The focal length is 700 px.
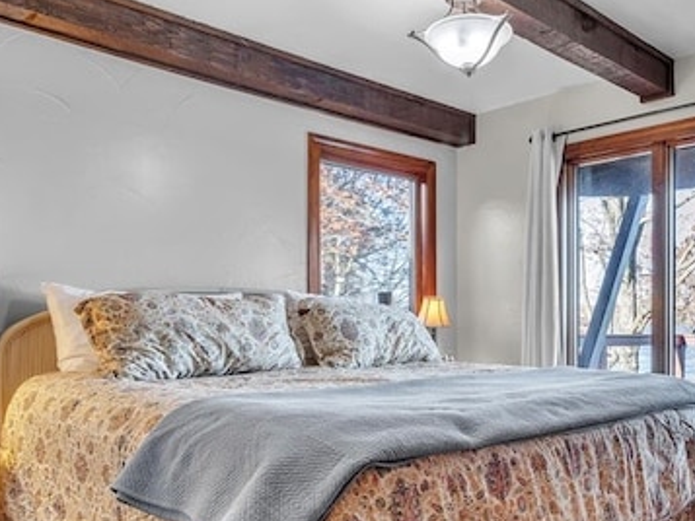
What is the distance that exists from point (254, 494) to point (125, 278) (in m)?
2.17

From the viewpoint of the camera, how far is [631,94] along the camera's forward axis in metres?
3.88

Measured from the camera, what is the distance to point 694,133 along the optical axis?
11.9ft

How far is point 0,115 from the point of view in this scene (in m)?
3.11

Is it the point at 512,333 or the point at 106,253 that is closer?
the point at 106,253

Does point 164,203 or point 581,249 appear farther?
point 581,249

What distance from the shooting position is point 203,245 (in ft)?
11.9

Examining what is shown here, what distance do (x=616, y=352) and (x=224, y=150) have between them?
246cm

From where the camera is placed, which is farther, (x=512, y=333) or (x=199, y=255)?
(x=512, y=333)

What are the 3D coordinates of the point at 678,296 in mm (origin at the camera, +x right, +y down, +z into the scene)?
(1828, 195, 3693)

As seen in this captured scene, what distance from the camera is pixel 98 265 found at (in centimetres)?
330

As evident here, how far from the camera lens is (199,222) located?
3.64 m

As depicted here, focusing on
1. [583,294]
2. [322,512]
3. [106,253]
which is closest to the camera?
[322,512]

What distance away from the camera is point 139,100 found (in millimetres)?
3483

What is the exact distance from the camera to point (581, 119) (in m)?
4.15

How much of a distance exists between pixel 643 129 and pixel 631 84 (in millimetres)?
345

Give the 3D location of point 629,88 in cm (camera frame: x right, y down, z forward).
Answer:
(151, -92, 369)

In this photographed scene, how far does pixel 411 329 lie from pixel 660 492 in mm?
1634

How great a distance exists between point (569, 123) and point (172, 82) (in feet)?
7.40

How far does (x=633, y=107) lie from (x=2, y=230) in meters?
3.21

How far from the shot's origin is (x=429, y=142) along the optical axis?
15.5ft

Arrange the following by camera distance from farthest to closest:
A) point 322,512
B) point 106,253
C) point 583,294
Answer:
1. point 583,294
2. point 106,253
3. point 322,512

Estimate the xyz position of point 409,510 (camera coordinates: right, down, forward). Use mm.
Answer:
(131, 526, 1428)
